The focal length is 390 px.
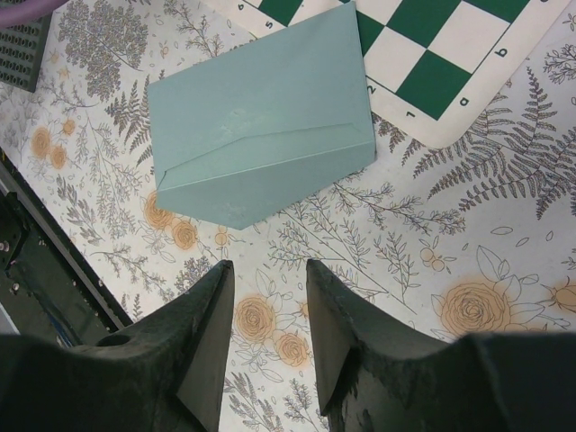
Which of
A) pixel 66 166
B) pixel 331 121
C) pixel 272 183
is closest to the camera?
pixel 331 121

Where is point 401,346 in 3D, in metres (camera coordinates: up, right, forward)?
(-0.024, 0.021, 0.071)

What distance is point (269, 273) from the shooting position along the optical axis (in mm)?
331

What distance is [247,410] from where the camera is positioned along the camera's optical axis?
338 mm

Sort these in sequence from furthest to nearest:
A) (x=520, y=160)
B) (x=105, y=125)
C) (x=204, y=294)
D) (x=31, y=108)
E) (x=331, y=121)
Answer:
1. (x=31, y=108)
2. (x=105, y=125)
3. (x=331, y=121)
4. (x=520, y=160)
5. (x=204, y=294)

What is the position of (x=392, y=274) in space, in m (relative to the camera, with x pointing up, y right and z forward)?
(-0.043, 0.076, 0.288)

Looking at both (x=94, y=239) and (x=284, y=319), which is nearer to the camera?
(x=284, y=319)

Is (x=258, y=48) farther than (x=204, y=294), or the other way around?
(x=258, y=48)

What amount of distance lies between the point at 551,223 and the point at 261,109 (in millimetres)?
229

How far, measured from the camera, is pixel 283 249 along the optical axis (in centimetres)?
32.7

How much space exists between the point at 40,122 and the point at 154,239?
0.238 meters

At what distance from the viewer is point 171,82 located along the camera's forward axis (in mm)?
380

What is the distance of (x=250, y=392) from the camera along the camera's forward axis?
0.337 meters

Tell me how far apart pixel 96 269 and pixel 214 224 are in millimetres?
167

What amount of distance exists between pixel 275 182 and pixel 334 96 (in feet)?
0.273

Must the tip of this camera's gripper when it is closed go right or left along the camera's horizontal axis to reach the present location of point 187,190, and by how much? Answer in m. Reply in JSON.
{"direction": "left", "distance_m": 0.089}

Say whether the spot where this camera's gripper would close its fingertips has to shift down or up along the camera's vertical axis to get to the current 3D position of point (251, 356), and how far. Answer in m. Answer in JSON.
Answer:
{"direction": "down", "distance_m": 0.103}

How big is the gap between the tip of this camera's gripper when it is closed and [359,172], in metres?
0.171

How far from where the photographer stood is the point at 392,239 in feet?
0.947

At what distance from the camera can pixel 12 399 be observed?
30mm

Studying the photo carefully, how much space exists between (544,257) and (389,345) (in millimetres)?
229

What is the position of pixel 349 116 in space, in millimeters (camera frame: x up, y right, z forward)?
(77, 47, 303)

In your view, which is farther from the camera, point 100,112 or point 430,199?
point 100,112

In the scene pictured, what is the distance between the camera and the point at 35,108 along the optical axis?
1.562ft

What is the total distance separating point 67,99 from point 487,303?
1.574 ft

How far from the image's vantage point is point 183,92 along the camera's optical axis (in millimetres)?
374

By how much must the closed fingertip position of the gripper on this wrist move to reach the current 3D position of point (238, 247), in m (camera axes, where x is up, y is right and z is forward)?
(-0.008, -0.037, 0.196)
